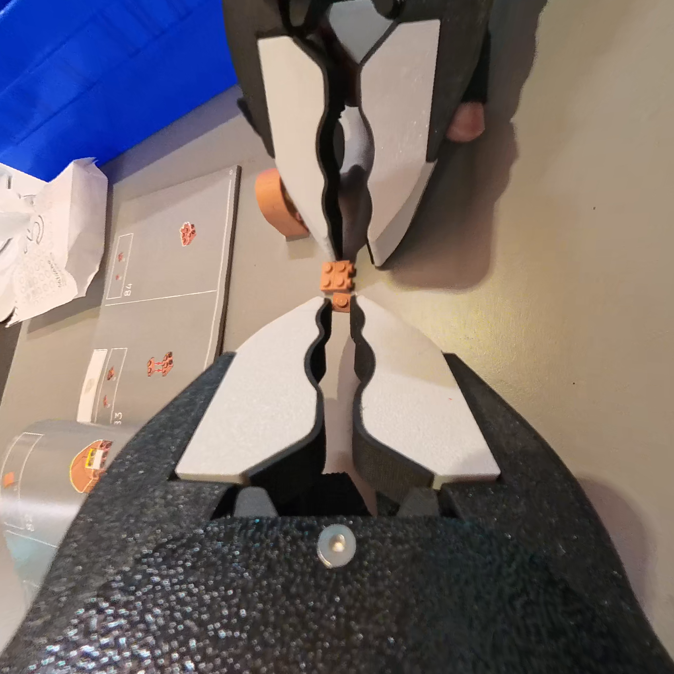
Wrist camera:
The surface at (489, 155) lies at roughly 15.5 cm from the camera.
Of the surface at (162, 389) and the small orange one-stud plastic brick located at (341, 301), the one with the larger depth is the surface at (162, 389).
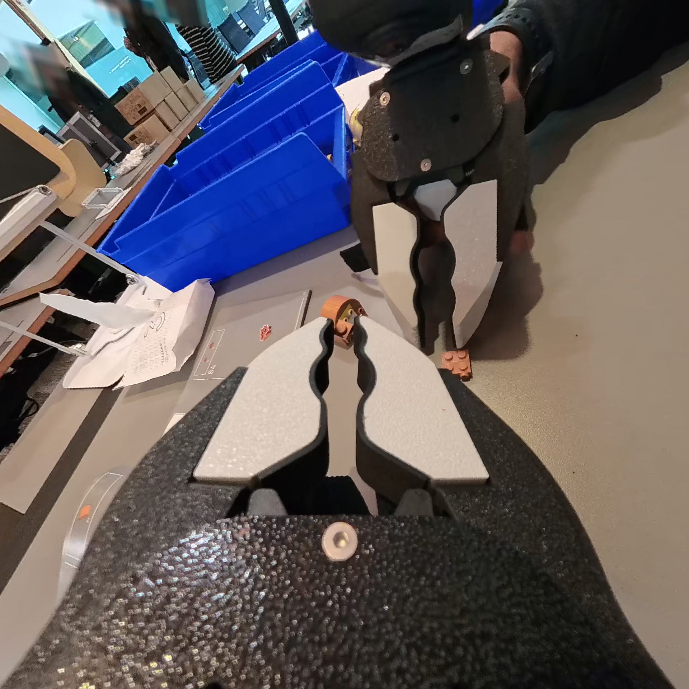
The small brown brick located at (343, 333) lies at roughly 22.0 cm from the camera.
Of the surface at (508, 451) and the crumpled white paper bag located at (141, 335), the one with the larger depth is the crumpled white paper bag located at (141, 335).
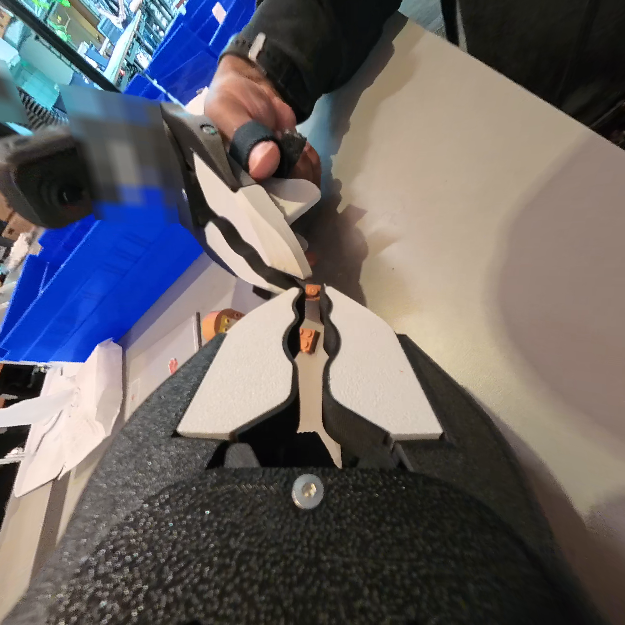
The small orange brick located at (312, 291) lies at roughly 13.8 cm from the camera.
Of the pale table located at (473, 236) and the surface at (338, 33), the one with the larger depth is the surface at (338, 33).
